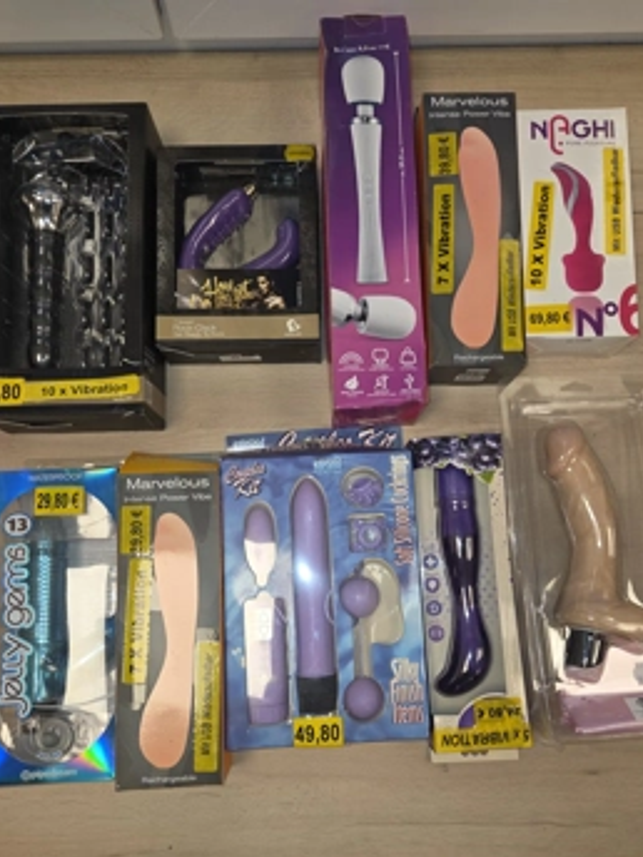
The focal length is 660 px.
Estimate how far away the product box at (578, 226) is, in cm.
63.0
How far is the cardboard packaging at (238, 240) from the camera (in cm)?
62.5
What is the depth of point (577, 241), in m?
0.603
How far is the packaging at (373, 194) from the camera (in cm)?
61.9
